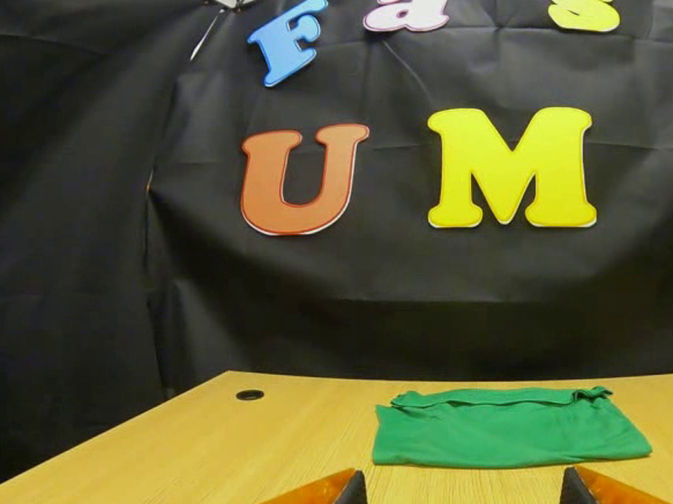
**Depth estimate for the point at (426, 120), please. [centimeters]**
78.0 cm.

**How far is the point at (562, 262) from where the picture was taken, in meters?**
0.623 m.

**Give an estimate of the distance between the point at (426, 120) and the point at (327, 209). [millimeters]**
315 mm.

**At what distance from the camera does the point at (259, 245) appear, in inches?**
33.4 in.

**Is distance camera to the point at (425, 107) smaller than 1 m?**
Yes.

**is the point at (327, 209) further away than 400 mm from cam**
Yes.

